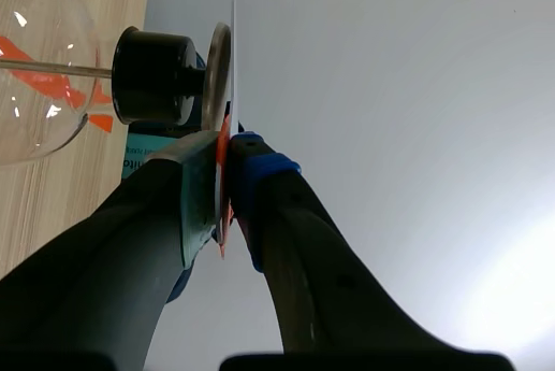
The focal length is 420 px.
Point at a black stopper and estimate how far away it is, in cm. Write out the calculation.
Position in the image: (157, 80)
Edges: (157, 121), (159, 33)
Size in pixels = sqrt((159 - 157)**2 + (121 - 33)**2) = 88 px
Physical size ~ 3.5 cm
Depth = focal length * physical size / size in pixels = 420 * 3.5 / 88 = 16.7 cm
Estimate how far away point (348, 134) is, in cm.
109.5
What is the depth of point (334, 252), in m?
0.073
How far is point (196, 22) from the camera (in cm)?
93.3
